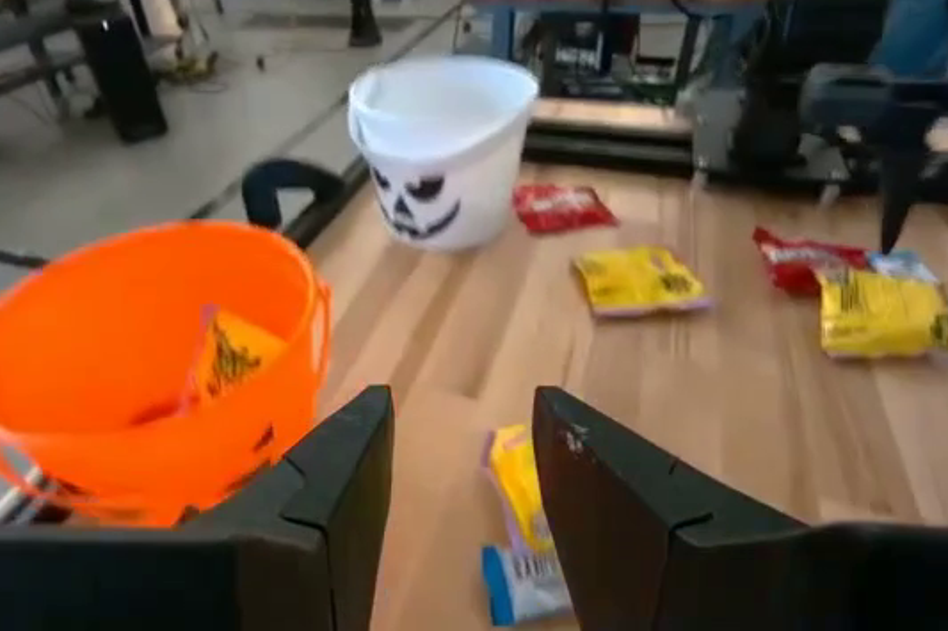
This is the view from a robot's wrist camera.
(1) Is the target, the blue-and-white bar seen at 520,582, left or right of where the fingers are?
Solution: Right.
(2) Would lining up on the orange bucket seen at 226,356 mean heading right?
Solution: No.
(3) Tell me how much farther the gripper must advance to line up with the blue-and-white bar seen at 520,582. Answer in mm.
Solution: 97 mm.
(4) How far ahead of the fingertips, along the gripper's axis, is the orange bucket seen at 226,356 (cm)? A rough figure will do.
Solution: 19 cm.
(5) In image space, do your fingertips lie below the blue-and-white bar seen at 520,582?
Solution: No.
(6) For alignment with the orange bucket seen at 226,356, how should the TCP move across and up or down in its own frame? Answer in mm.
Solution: Left: 113 mm / down: 71 mm.
